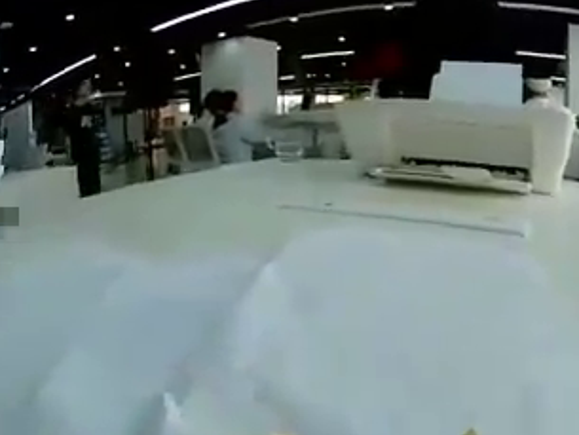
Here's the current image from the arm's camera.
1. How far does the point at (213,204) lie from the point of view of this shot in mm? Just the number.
565
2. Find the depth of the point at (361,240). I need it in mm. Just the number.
353
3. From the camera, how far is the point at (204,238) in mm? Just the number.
386
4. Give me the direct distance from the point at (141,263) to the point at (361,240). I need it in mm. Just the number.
195
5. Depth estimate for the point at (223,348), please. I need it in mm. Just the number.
186
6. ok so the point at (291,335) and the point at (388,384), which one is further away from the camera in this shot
point at (291,335)
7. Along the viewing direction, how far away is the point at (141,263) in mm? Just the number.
325
